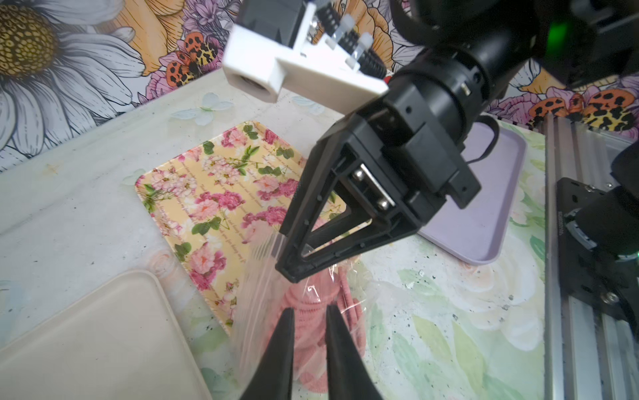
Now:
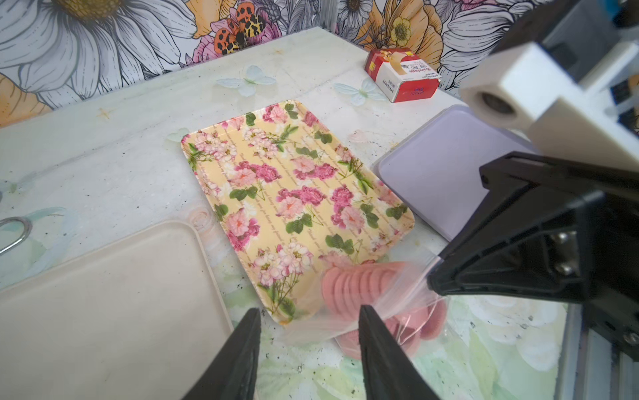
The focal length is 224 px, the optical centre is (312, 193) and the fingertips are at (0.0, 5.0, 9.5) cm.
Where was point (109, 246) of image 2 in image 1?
[61, 313]
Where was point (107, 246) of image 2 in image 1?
[59, 313]
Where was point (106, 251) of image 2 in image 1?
[57, 319]
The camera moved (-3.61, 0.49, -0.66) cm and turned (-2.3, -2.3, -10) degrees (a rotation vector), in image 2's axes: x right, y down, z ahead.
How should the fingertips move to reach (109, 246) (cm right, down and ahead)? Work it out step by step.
Same point in image 1: (61, 313)
Lens distortion: small
Without the rotation = (61, 313) rotated by (2.3, 2.3, 10) degrees = (69, 255)
Parallax in x = 69 - 109 = -40 px
Pixels from centre = 69 - 312 = -243 px
Depth = (focal length · move right - pixels from centre · move ahead) / parallax = (224 · (-3.61) - (-243) · (-0.66)) / (-40) = (-808.64 - 160.38) / (-40) = -969.02 / (-40) = 24.2 cm
Right of the camera ≈ -21.9 cm
Down from the camera ≈ 5.4 cm
From the fingertips = (right, down, depth) - fingertips = (-21.9, 5.4, 24.2) - (0.0, 5.0, 9.5) = (-21.9, 0.4, 14.7) cm
Between the fingers? no
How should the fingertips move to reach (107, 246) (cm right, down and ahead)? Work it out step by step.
Same point in image 1: (59, 313)
Lens distortion: small
Without the rotation = (59, 313) rotated by (2.3, 2.3, 10) degrees = (67, 255)
Parallax in x = 67 - 107 = -40 px
Pixels from centre = 67 - 312 = -245 px
Depth = (focal length · move right - pixels from centre · move ahead) / parallax = (224 · (-3.61) - (-245) · (-0.66)) / (-40) = (-808.64 - 161.7) / (-40) = -970.34 / (-40) = 24.3 cm
Right of the camera ≈ -22.3 cm
Down from the camera ≈ 5.4 cm
From the fingertips = (right, down, depth) - fingertips = (-22.3, 5.4, 24.3) - (0.0, 5.0, 9.5) = (-22.3, 0.4, 14.8) cm
Between the fingers? no
